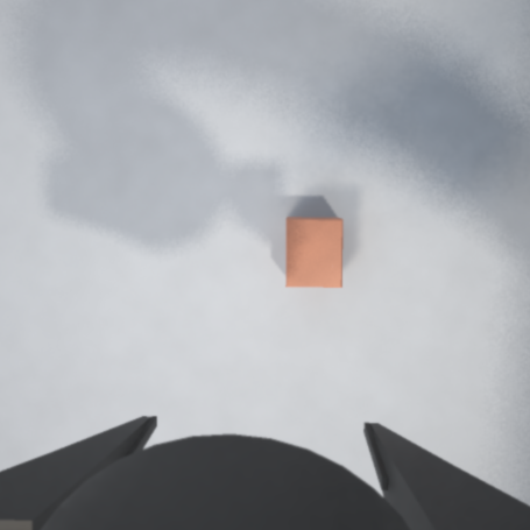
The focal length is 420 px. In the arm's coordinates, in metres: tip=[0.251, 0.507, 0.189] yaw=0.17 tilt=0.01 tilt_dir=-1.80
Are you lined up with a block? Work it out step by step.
Block: pixel (313, 252)
Where the gripper would land: (276, 322)
Offset right in the picture ≈ 0.023 m
Offset up in the picture ≈ 0.055 m
Picture right, in the arm's axes = (cos(yaw), sin(yaw)) = (cos(0.17), sin(0.17)) = (0.986, 0.169)
Picture up, in the arm's axes = (-sin(yaw), cos(yaw)) = (-0.169, 0.986)
Move = offset right × picture right + offset up × picture up = 0.023 × (0.986, 0.169) + 0.055 × (-0.169, 0.986) = (0.013, 0.058) m
Goal = tip + move = (0.251, 0.507) + (0.013, 0.058) = (0.264, 0.565) m
Distance to move = √(0.013² + 0.058²) = 0.059 m
Lined up (within 0.02 m)? 0.059 ≥ 0.02, so no
